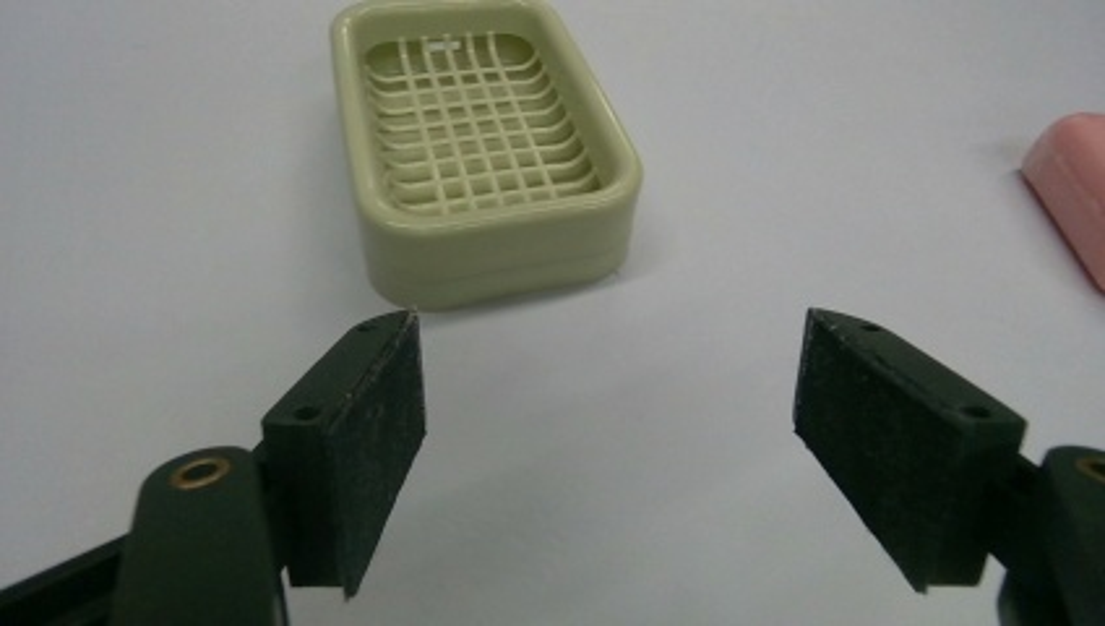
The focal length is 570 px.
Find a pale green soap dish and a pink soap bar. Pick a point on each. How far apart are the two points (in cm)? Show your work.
Pale green soap dish: pixel (496, 165), depth ≈ 19.4 cm
Pink soap bar: pixel (1064, 163), depth ≈ 21.5 cm
Difference in the image plane ≈ 21.5 cm
Depth difference = 21.5 − 19.4 = 2.1 cm
Total distance = √(difference in the image plane² + depth difference²) = √(21.5² + 2.1²) = 21.6 cm
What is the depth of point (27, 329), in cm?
15.8
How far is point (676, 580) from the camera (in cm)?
13.6
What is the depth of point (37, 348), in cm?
15.5
